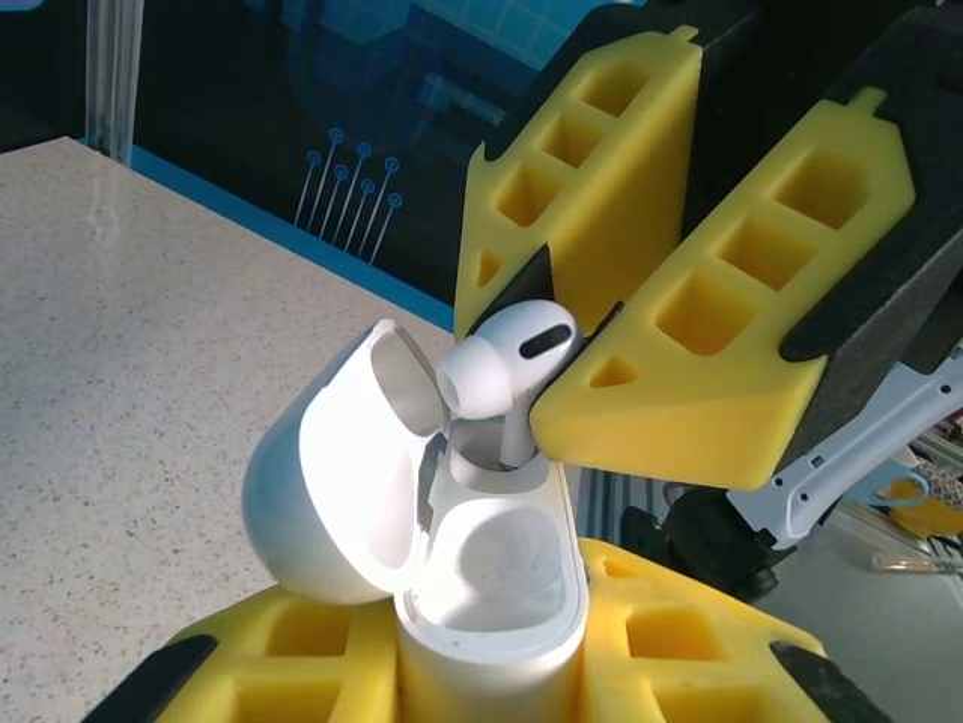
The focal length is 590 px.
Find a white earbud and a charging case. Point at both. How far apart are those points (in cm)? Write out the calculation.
White earbud: pixel (492, 375), depth ≈ 8.3 cm
Charging case: pixel (379, 497), depth ≈ 6.9 cm
Offset in the image plane ≈ 1.9 cm
Depth offset = 8.3 - 6.9 = 1.4 cm
Total distance = √(offset in the image plane² + depth offset²) = √(1.9² + 1.4²) = 2.4 cm
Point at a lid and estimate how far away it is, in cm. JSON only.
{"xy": [328, 518], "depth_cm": 5.9}
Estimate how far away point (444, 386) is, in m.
0.084
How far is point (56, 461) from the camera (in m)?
0.402
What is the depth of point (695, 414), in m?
0.078
